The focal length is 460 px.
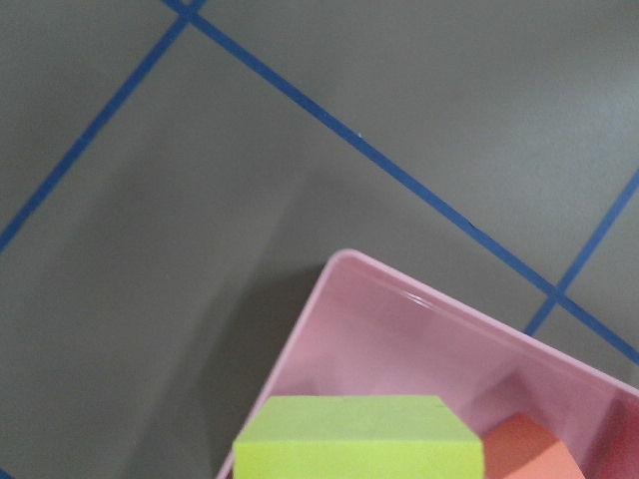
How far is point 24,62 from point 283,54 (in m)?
0.212

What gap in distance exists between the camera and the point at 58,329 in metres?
0.381

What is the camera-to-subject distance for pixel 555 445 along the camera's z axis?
0.346 metres

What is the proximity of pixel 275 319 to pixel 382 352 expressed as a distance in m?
0.096

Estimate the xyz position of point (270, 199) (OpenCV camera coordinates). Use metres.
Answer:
(-0.042, -0.036, 0.392)

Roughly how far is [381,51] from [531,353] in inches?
11.48

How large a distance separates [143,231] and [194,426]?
16.9 cm

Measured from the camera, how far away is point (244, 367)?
0.390 metres

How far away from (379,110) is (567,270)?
218 millimetres

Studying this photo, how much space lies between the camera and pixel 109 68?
38.3 cm

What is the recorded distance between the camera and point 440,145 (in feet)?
1.319

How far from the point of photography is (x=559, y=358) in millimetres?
303

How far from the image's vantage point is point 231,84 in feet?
1.279

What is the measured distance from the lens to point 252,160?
1.284ft

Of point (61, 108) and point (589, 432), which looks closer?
point (61, 108)

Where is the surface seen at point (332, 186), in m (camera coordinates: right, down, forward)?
(0.012, -0.047, 0.396)

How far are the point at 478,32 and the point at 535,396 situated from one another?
32.3 cm

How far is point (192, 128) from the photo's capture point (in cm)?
38.8

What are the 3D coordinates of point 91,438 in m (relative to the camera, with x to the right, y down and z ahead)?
(-0.189, 0.163, 0.383)

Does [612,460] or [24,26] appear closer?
[24,26]
